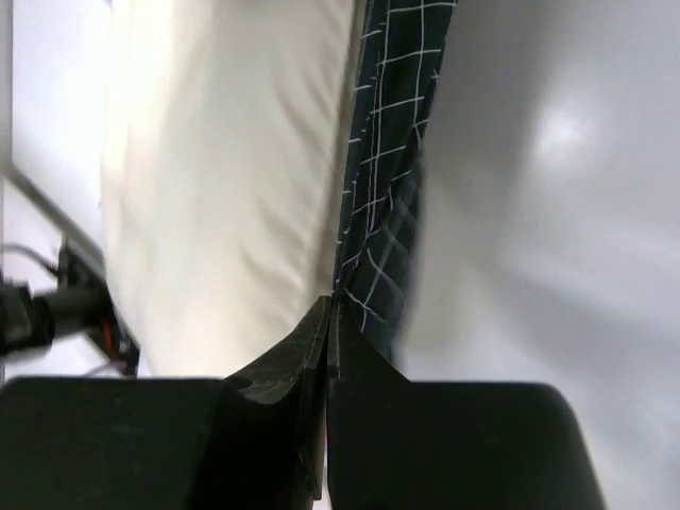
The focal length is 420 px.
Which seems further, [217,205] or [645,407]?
[217,205]

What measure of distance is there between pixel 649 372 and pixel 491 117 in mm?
157

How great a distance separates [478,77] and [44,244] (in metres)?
0.624

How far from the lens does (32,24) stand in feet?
1.631

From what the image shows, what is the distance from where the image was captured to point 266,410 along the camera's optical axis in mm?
42

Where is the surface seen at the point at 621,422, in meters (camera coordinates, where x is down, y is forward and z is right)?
(0.094, 0.225, 0.148)

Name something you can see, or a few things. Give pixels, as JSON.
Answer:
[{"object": "cloth", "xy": [388, 158]}]

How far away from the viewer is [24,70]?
0.532m

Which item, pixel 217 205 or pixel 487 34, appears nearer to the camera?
pixel 487 34

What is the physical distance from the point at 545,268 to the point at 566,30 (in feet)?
0.397

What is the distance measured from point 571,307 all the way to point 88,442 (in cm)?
24.1

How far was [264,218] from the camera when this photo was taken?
0.276 metres

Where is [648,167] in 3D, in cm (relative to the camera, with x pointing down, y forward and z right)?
(-3.9, 19.5, 14.0)

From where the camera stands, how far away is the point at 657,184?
19.4cm

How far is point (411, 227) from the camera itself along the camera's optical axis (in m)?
0.260

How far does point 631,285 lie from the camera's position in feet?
0.684

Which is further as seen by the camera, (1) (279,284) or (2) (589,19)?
(1) (279,284)

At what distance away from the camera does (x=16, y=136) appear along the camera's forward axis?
58.5 centimetres
